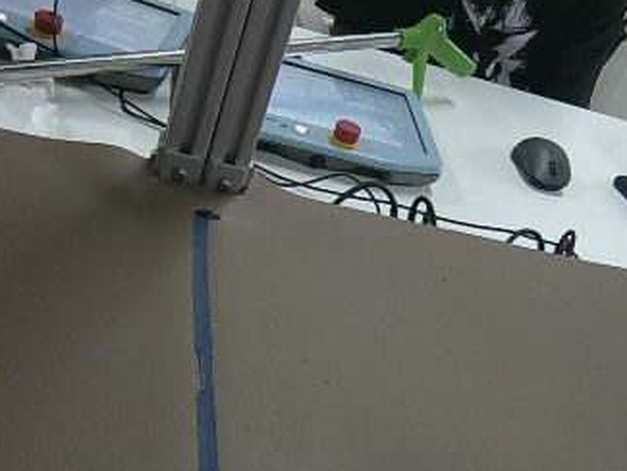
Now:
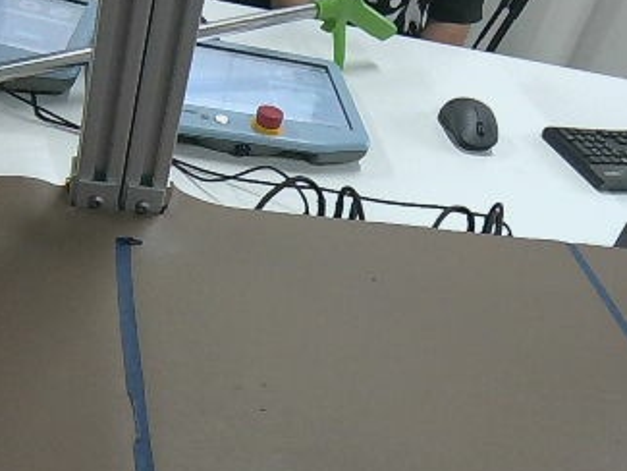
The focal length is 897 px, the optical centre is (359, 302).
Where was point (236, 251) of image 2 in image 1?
[309, 237]
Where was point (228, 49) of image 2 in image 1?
[309, 68]
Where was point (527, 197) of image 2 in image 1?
[596, 236]
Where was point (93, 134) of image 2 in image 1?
[184, 106]
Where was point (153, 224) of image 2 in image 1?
[232, 202]
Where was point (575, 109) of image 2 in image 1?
out of view
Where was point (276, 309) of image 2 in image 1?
[346, 293]
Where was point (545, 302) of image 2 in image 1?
[614, 322]
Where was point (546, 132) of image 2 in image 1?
[618, 180]
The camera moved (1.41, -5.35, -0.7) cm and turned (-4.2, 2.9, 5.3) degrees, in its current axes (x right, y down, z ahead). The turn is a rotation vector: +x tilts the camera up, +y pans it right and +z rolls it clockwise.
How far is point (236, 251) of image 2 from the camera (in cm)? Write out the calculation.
In image 1: (309, 237)
Lens distortion: small
Corrected for the turn = (309, 237) rotated by (4.2, -2.9, -5.3) degrees = (254, 177)
Shift in y = 177 - 251 = -74 px
Pixels from centre = 177 - 302 = -125 px
Depth = (focal length * move down - pixels from centre * move ahead) / shift = (897 * (-5.35) - (-125) * (-0.7)) / (-74) = (-4798.95 - 87.5) / (-74) = -4886.45 / (-74) = 66.0 cm
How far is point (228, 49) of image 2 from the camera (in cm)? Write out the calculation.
In image 1: (309, 68)
Lens distortion: small
Corrected for the turn = (309, 68) rotated by (4.2, -2.9, -5.3) degrees = (237, 3)
Shift in y = 3 - 49 = -46 px
Pixels from centre = 3 - 302 = -299 px
Depth = (focal length * move down - pixels from centre * move ahead) / shift = (897 * (-5.35) - (-299) * (-0.7)) / (-46) = (-4798.95 - 209.3) / (-46) = -5008.25 / (-46) = 108.9 cm
